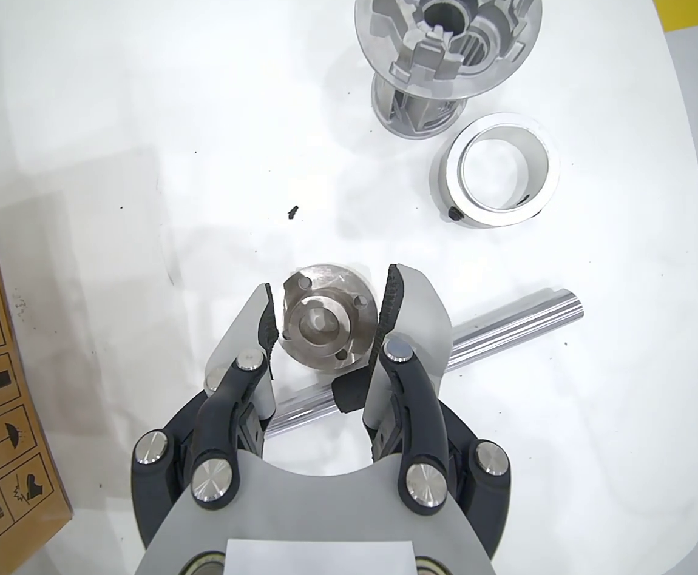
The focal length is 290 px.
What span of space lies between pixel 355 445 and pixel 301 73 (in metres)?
0.204

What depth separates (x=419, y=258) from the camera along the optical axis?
15.1 cm

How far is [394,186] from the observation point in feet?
0.483

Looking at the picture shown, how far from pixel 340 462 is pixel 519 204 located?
0.170 meters

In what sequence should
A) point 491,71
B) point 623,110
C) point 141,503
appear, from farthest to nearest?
point 623,110 → point 491,71 → point 141,503

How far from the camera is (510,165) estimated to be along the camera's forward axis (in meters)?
0.141

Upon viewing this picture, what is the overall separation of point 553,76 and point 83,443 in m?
0.354

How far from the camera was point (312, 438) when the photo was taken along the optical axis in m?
0.168

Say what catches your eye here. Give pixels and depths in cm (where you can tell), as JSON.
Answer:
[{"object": "aluminium collar ring", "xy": [498, 174]}, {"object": "polished steel rod", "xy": [517, 318], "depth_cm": 14.4}, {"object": "white table", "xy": [138, 123], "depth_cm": 15.1}, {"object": "round steel flange", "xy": [328, 318], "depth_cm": 15.1}, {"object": "cast aluminium hub", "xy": [443, 50], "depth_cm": 8.1}]

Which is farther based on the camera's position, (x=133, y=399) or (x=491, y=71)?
(x=133, y=399)

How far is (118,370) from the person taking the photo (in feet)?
0.567

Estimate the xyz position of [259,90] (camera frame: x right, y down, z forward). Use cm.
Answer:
(-4.7, -10.4, 14.5)

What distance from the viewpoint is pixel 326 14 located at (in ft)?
0.450

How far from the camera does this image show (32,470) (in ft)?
0.553

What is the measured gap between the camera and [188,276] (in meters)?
0.162

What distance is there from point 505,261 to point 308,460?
0.511 ft

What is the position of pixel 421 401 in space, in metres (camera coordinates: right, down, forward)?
(0.017, 0.028, 0.071)

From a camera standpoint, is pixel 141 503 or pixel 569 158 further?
pixel 569 158
